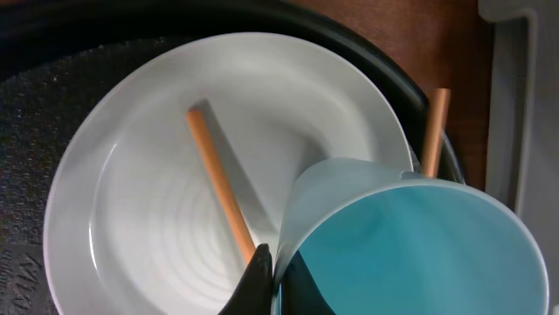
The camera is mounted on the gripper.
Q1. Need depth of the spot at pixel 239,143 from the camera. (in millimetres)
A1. Somewhere near 151 mm.

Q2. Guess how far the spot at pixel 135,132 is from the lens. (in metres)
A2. Approximately 0.129 m.

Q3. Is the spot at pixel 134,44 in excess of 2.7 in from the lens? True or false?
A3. True

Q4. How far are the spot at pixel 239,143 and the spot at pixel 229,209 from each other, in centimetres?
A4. They're about 3.5 cm apart.

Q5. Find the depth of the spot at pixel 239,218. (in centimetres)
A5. Looks like 15.2 cm.

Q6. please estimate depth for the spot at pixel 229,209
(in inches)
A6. 5.9 in from the camera.

